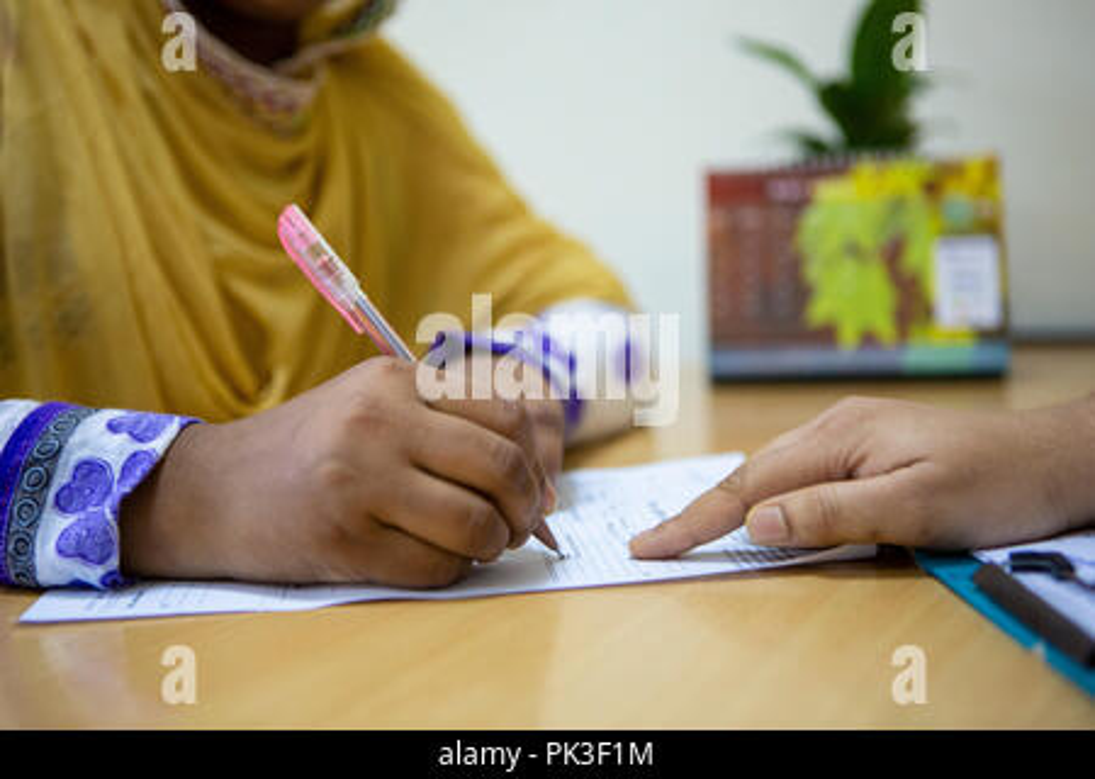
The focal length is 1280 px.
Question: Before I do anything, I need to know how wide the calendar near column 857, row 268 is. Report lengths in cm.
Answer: Around 17.7 centimetres across.

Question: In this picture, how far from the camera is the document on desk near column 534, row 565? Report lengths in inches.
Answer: 16.9 inches or so.

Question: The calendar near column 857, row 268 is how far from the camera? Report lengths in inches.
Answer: Close to 30.2 inches.

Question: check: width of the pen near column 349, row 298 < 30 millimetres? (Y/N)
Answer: Y

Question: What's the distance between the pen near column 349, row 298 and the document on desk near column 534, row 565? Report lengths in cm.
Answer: That's roughly 11.0 centimetres.

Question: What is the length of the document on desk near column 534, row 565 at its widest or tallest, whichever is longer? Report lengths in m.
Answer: Maybe 0.293 metres.

